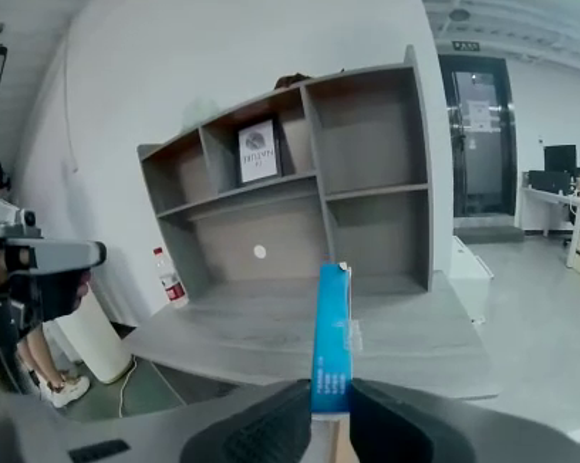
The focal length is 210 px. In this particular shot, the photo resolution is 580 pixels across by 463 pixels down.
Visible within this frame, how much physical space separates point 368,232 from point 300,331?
35.8 cm

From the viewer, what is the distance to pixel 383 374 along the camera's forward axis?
0.893 feet

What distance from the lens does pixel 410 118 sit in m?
0.489

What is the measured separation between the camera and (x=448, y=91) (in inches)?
88.79

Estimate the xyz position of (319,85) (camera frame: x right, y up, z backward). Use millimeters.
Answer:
(56, 348, -478)

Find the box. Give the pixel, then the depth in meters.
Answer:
[333,331], 0.109 meters

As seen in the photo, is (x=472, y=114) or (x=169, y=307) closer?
(x=169, y=307)

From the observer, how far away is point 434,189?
513 millimetres

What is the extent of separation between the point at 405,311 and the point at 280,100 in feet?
1.996

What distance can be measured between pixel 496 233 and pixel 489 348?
7.525 ft

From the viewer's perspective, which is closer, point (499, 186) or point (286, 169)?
point (286, 169)

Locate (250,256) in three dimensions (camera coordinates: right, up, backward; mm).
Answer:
(-149, -91, -815)

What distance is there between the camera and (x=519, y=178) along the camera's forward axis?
1.998m

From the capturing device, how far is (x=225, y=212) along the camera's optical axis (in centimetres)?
80.4

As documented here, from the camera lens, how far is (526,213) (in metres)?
1.966

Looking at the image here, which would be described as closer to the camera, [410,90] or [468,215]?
[410,90]

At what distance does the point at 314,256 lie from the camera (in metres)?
0.711

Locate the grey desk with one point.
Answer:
(302,321)

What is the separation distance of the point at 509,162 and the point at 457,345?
3497mm
